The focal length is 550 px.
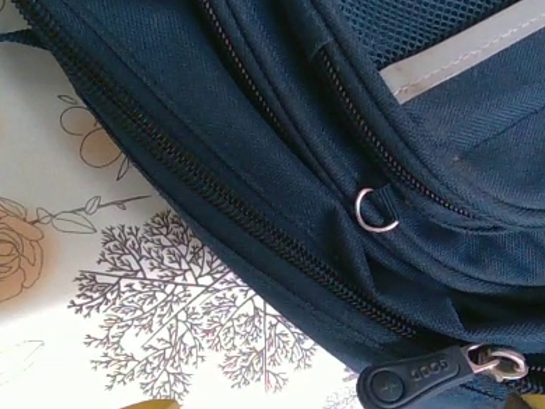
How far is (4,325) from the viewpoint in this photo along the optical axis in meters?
0.159

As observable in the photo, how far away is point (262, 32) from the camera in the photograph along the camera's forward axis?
0.127m

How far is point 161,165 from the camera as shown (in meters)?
0.137

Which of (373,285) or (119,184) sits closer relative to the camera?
(373,285)

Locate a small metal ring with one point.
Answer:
[376, 210]

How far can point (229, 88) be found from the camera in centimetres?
12.9

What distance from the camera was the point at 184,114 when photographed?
12.8 cm

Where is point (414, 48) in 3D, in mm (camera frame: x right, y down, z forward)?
(35, -39, 134)

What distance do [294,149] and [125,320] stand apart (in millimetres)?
78

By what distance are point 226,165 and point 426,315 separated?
62 millimetres

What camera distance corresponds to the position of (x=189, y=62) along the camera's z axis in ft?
0.421

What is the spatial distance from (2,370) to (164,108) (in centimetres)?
8.9

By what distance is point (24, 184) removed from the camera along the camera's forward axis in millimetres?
165

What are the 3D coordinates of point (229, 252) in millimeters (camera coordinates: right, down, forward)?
(-11, 12, 141)

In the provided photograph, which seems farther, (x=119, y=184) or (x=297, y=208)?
(x=119, y=184)

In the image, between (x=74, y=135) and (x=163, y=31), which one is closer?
(x=163, y=31)

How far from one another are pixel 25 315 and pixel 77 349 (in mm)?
17

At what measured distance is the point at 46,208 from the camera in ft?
0.543
